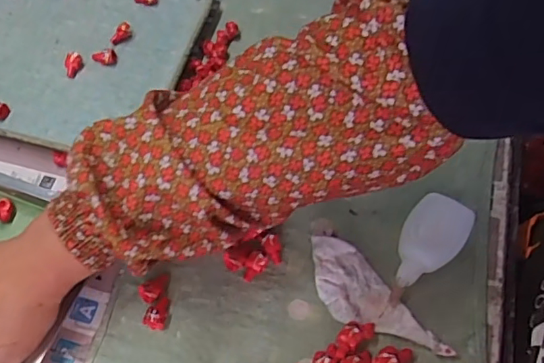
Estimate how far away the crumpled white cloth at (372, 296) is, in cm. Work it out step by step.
Endpoints: (325, 235), (445, 358)
Actual span ≈ 13.3 cm
Span in pixels = √((445 − 325)² + (358 − 235)²) = 172 px
Focal length ≈ 530 px
Distance from the camera = focal length × actual span / span in pixels = 530 × 13.3 / 172 = 41.0 cm
